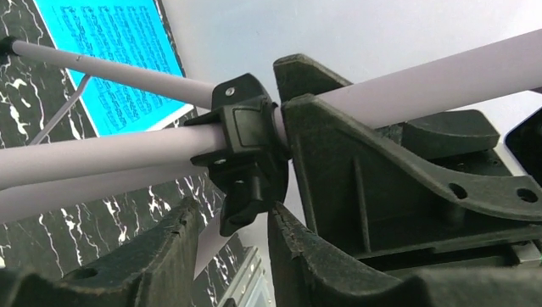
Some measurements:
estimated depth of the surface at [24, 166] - 0.108 m
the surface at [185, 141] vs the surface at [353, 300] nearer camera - The surface at [353, 300]
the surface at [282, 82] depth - 0.150 m
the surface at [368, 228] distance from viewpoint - 0.167 m
